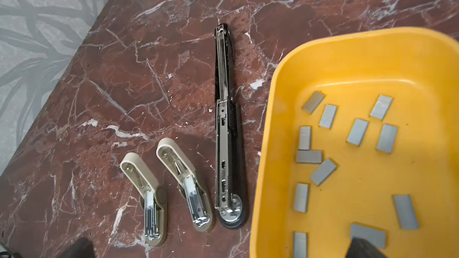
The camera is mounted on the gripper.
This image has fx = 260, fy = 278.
Suppose the staples were carried across to the other side of the gripper. Would the gripper then be to the right of it, as the camera sees it?
1: yes
2: no
1
In a copy of this image mirrored top-to-bottom, is the staples to the left or right of the long black stapler?
1: left
2: right
2
